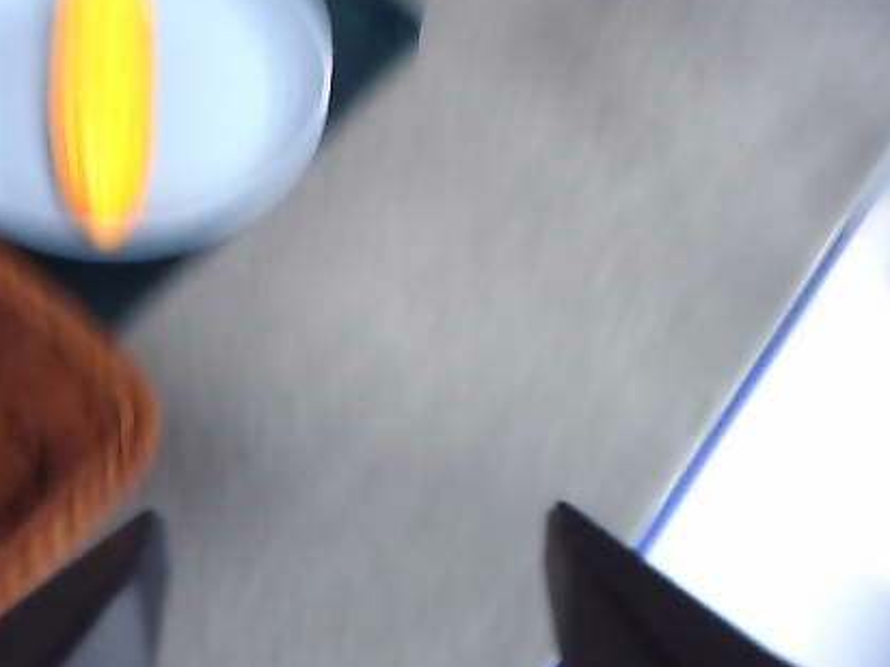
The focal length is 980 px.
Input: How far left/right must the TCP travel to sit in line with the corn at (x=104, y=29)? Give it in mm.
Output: left 121
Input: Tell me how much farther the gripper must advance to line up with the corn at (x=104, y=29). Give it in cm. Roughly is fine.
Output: 38
